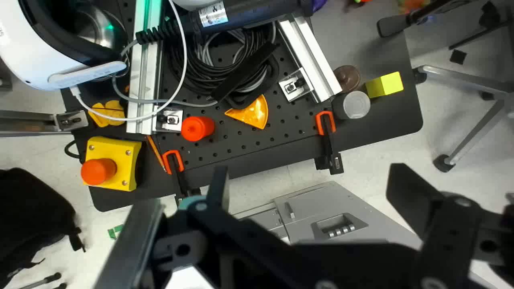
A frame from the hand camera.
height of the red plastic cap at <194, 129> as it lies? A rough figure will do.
~6 cm
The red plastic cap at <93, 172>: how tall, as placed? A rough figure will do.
~9 cm
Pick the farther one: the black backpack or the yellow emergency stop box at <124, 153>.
the black backpack
